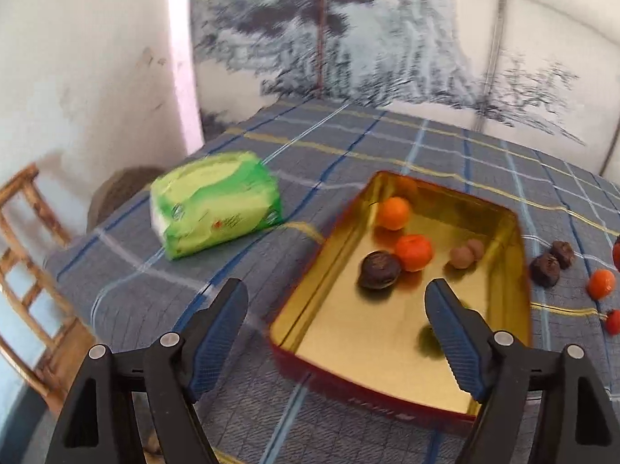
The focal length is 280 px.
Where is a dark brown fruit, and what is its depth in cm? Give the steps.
Position in the image: (379, 267)
Edge pixels: (377, 289), (384, 251)
Size in the image = sqrt((384 - 377)**2 + (289 - 251)**2) = 39 px
Physical size ~ 3.5 cm
Depth = focal length * physical size / size in the image = 280 * 3.5 / 39 = 25.1 cm
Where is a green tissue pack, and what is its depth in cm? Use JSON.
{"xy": [213, 200], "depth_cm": 25.4}
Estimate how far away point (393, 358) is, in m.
0.193
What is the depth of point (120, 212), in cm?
29.9
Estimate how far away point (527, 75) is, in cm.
59.3
